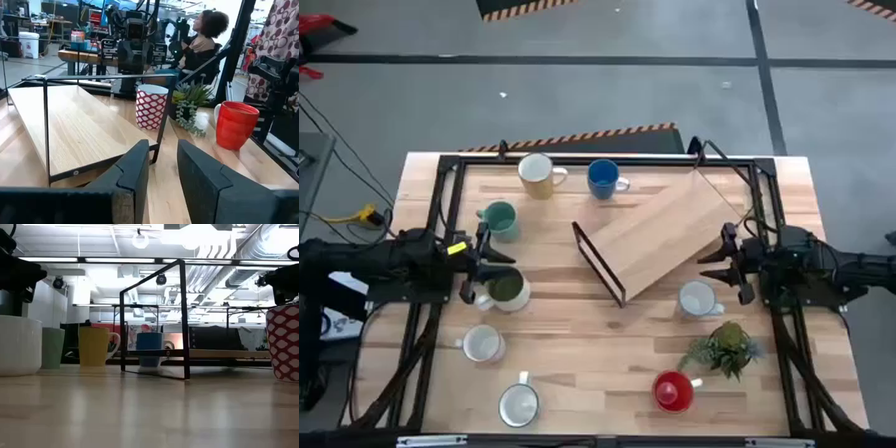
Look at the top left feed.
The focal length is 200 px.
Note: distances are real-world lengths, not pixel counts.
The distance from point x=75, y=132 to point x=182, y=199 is 8.9 inches.
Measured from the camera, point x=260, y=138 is 34.0 inches away.
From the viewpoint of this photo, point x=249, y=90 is 109.5 inches away.
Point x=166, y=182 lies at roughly 14.0 inches from the camera.
